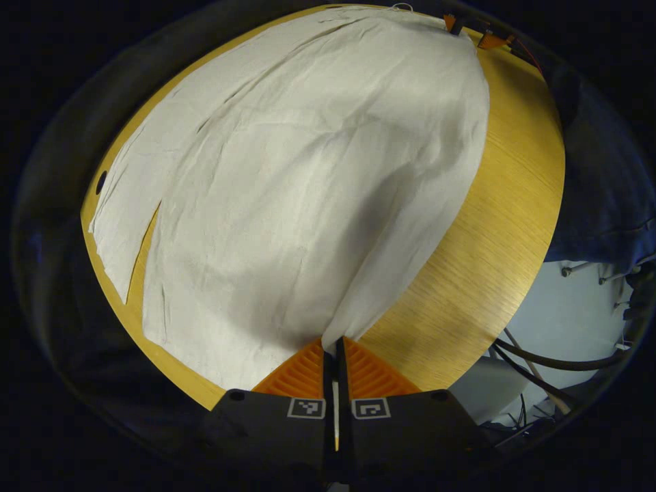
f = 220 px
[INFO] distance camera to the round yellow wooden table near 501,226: 12.1 cm
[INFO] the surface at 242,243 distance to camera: 15.6 cm
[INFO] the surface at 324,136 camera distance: 14.7 cm
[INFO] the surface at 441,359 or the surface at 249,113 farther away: the surface at 249,113
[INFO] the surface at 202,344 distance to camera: 16.6 cm
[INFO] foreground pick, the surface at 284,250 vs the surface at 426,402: the surface at 426,402
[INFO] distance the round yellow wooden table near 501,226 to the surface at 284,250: 16.0 cm
